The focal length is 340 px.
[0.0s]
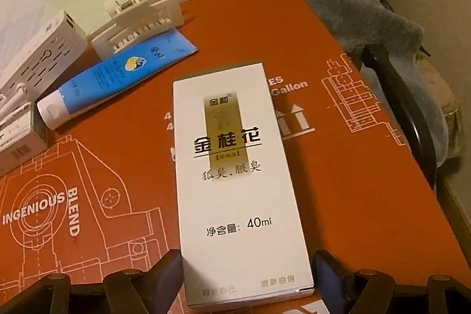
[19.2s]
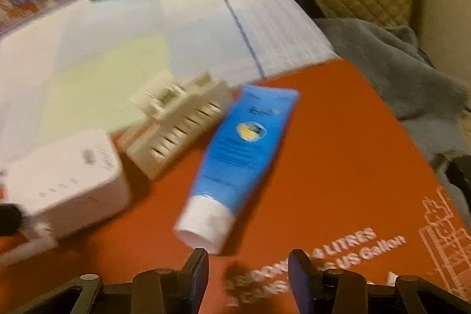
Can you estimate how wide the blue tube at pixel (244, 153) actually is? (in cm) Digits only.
4
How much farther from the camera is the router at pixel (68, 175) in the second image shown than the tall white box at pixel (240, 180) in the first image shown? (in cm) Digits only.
5
